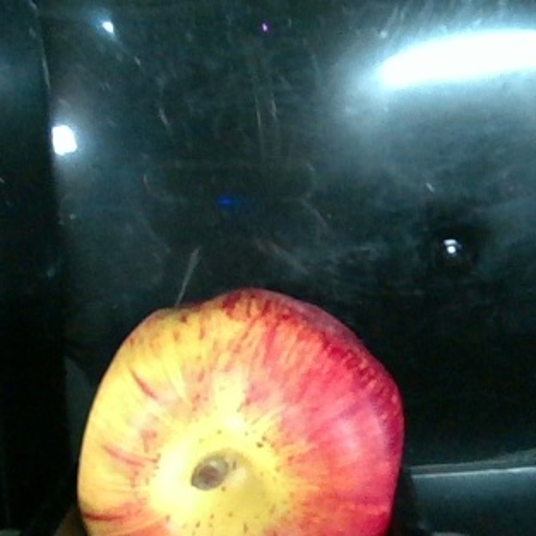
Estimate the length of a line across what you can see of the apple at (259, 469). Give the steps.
Actual size ≈ 6.1 cm
Endpoints: (86, 426), (392, 503)
Size in pixels = sqrt((392 - 86)^2 + (503 - 426)^2) = 316 px
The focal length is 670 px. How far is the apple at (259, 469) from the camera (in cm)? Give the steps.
Distance = focal length * actual size / size in pixels = 670 * 6.1 / 316 = 12.9 cm
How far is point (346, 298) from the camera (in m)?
0.21
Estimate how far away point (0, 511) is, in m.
0.21
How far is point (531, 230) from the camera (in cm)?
21.5
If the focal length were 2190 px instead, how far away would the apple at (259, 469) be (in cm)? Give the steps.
Distance = focal length * actual size / size in pixels = 2190 * 6.1 / 316 = 42.3 cm
